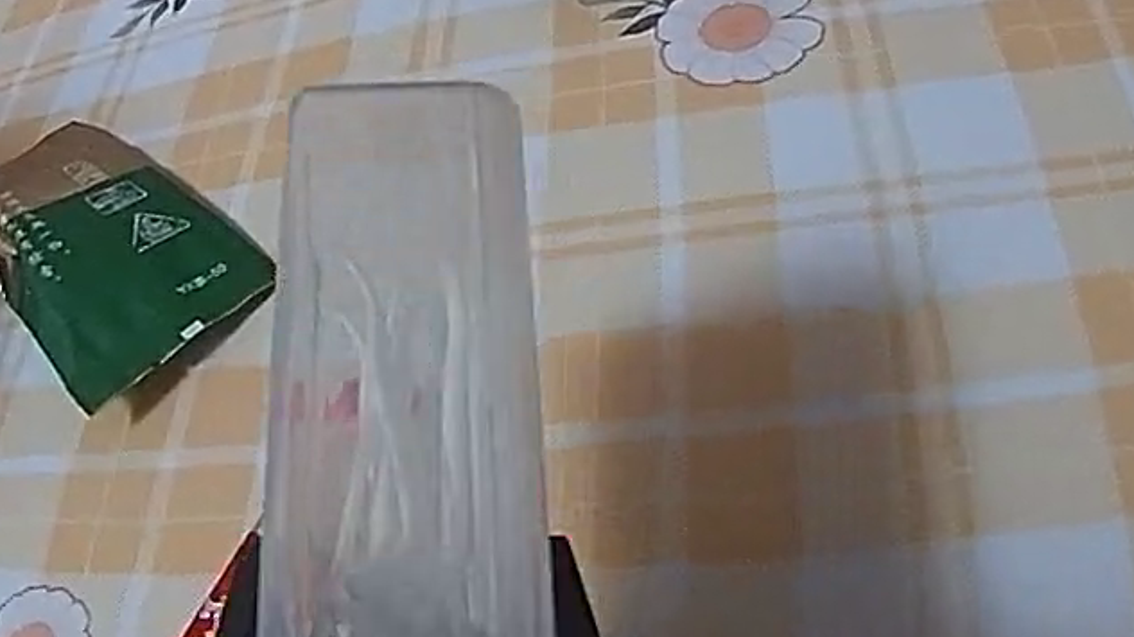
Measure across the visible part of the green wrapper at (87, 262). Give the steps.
True span: about 5.2 cm
Endpoints: (20, 315), (185, 185)
Span in pixels = sqrt((185 - 20)^2 + (315 - 185)^2) = 210 px
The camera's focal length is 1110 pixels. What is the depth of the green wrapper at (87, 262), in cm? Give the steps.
Distance = focal length * true span / span in pixels = 1110 * 5.2 / 210 = 27.5 cm
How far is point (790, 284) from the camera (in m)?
0.20
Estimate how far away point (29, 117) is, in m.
0.34
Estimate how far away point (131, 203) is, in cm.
26.9
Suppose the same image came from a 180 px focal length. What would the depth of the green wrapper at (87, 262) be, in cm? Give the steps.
Distance = focal length * true span / span in pixels = 180 * 5.2 / 210 = 4.5 cm
